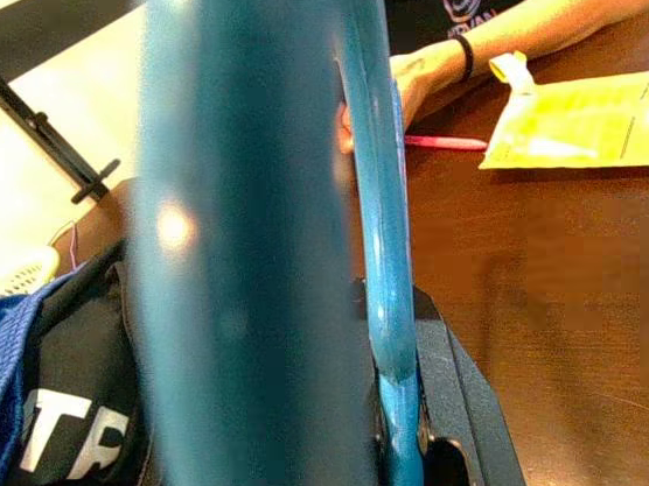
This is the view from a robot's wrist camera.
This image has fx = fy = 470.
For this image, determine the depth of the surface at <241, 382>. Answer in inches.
2.2 in, roughly.
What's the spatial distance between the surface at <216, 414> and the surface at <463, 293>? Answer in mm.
About 244 mm, straight-line.
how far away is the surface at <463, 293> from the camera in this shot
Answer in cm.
The camera is 28.0 cm from the surface at <463, 293>.
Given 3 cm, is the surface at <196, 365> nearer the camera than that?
No.
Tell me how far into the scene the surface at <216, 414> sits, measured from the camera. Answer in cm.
The depth is 5.5 cm.
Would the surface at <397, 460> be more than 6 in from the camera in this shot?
No.
